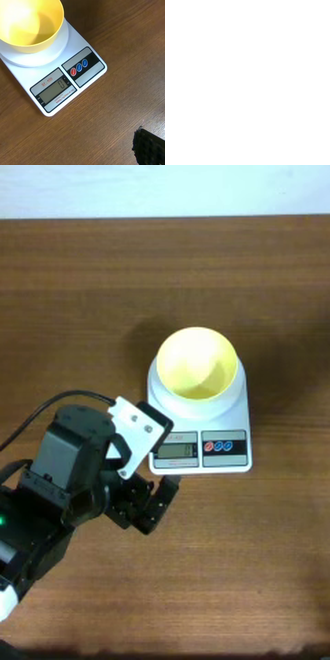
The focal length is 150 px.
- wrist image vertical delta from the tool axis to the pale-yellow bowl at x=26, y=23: up 0.050 m
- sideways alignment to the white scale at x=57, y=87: left 0.015 m
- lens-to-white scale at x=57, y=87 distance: 0.272 m
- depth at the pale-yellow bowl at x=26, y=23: 0.281 m
